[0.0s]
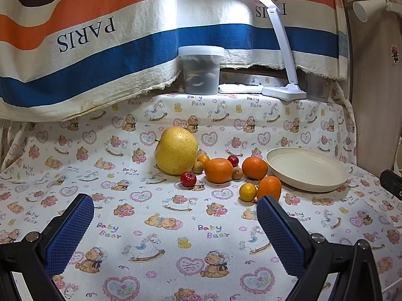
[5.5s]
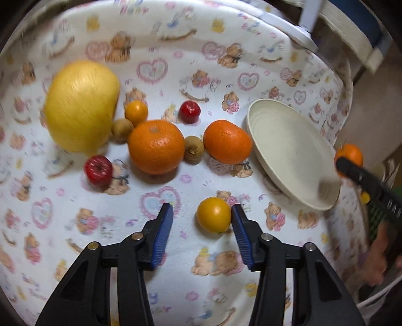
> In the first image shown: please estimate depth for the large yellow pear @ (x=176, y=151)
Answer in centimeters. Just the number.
33.0
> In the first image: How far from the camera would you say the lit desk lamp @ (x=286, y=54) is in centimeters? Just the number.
39.2
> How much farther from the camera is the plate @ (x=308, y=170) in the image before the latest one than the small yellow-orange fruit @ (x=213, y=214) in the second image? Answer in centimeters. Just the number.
23.7
